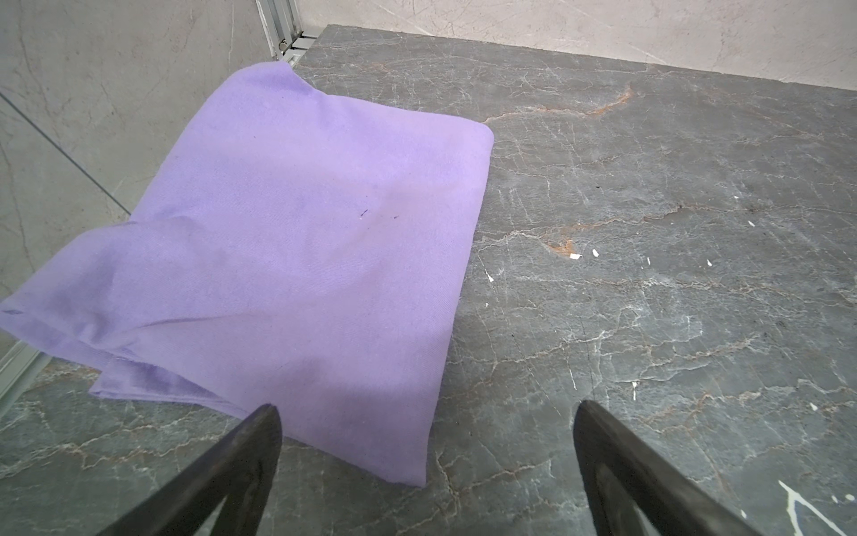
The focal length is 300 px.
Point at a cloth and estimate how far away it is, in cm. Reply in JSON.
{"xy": [272, 285], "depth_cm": 15.6}
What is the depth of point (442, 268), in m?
0.152
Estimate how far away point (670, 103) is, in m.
0.292
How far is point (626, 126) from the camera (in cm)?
26.9
